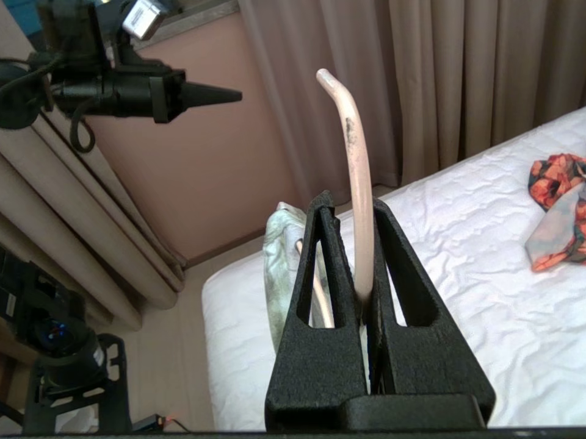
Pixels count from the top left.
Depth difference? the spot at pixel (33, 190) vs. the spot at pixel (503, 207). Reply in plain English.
The spot at pixel (33, 190) is farther by 21.1 in.
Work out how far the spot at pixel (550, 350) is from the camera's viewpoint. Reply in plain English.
Roughly 29.3 in from the viewpoint.
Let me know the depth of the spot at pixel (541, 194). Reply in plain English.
Around 39.2 in.
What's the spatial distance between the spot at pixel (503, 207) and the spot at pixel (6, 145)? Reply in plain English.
Somewhere around 64.5 in.
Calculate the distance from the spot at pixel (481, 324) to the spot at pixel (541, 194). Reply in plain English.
They're about 16.8 in apart.
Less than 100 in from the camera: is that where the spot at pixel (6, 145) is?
yes
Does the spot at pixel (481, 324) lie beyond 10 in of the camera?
yes
